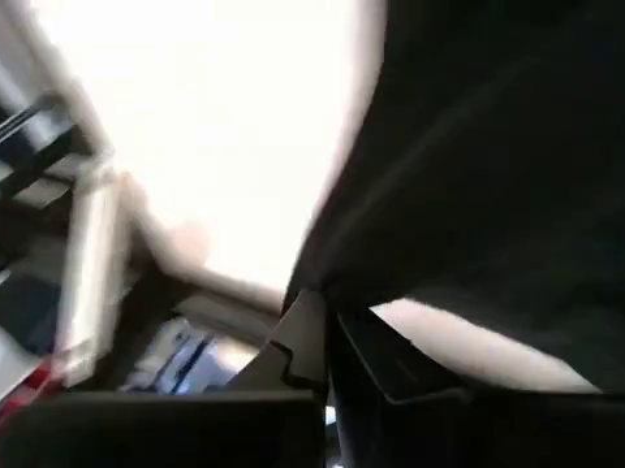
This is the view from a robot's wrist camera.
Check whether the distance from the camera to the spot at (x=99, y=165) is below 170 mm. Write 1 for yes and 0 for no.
0
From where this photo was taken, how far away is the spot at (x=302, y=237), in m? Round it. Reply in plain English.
Seen from the camera, the spot at (x=302, y=237) lies at a depth of 0.24 m.
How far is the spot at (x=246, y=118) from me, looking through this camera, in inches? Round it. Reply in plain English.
The spot at (x=246, y=118) is at a depth of 7 in.
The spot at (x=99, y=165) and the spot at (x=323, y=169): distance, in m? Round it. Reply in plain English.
Straight-line distance, the spot at (x=99, y=165) to the spot at (x=323, y=169): 0.15 m.
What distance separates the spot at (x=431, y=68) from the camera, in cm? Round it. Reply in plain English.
From the lens, the spot at (x=431, y=68) is about 14 cm away.
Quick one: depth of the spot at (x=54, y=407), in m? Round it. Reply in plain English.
The spot at (x=54, y=407) sits 0.03 m from the camera.
